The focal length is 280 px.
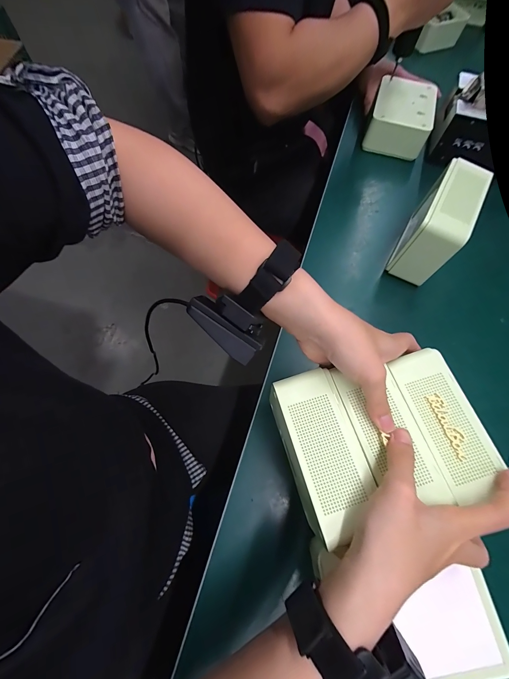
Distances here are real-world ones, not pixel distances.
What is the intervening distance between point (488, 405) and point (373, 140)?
48.6 centimetres

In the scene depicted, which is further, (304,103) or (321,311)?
(304,103)

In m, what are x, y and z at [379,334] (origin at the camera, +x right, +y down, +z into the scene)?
(0.109, -0.004, 0.246)

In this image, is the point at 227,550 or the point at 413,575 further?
the point at 227,550

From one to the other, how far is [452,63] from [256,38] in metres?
0.69

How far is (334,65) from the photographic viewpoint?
0.40 m

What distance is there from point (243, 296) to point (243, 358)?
2.05 inches

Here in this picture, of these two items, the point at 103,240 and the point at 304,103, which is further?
the point at 103,240

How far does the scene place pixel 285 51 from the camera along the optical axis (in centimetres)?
37.2

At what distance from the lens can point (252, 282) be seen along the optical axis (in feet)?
0.73

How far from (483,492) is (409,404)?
0.08 m

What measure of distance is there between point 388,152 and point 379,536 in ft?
2.00

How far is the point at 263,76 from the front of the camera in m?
0.38

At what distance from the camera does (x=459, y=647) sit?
230 mm

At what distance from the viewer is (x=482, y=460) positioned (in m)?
0.23

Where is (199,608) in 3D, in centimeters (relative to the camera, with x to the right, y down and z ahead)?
(-5.4, 26.1, 27.4)

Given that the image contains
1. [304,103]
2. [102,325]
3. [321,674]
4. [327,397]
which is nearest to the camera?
[321,674]

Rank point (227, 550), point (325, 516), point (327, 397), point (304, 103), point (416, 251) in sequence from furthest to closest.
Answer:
point (304, 103), point (416, 251), point (227, 550), point (327, 397), point (325, 516)

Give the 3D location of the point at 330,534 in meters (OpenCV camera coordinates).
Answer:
(0.058, 0.148, 0.214)

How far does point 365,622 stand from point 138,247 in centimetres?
147.7

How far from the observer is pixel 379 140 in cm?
51.7

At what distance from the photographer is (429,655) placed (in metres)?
0.23

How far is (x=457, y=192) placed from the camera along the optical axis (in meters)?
0.35
